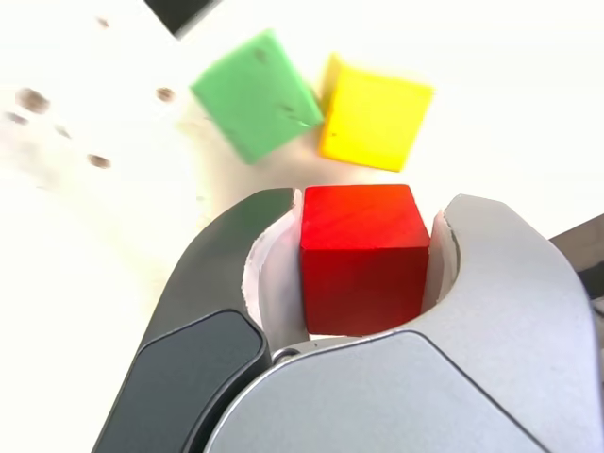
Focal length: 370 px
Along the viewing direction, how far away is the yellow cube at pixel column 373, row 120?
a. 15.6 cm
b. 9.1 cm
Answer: a
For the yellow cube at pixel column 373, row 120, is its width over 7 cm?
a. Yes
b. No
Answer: b
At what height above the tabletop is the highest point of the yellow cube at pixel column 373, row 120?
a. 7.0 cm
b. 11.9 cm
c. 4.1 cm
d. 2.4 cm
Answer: c
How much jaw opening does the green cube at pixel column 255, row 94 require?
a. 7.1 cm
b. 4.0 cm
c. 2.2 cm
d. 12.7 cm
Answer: b
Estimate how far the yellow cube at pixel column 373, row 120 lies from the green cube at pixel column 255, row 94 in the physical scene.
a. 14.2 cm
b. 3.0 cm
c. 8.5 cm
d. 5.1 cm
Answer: d
